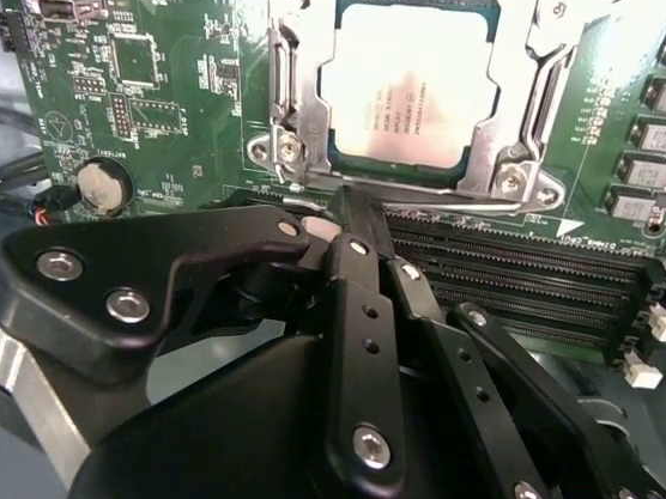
**Question:** What depth would a depth sensor at the camera report for the cpu seen at (410,86)?
**Answer:** Around 0.134m

**Question:** Depth-wise, how much farther is the motherboard socket seen at (301,153) than point (256,424)?
**Answer:** Around 0.088m

**Question:** How far into the scene is point (542,382), counting from the camera?
**Answer:** Around 0.104m

**Question:** Who's closer to the camera, point (658,150) or point (623,430)?
**Answer:** Point (658,150)

**Question:** Is point (379,229) in front of point (12,77), as seen from the camera? (yes/no)
**Answer:** Yes

**Question:** What distance separates point (598,66) from the camera?
**Answer:** Around 0.126m

